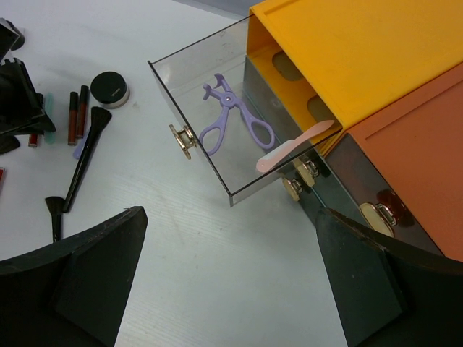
After going 6 centimeters forward, am I still short of the pink spatula at <291, 147>? True or false?
Answer: True.
What's the along-axis gap between the gripper tips and the purple eyelash curler at <228, 100>? Use centimetres. Just the number.
Answer: 18.9
Does the hand's line of travel pass the purple eyelash curler at <228, 100> at a distance of 2.8 centimeters or less? True or false?
Answer: False.
Identify whether the pink spatula at <291, 147> is left or right of the gripper in the image.
Answer: right
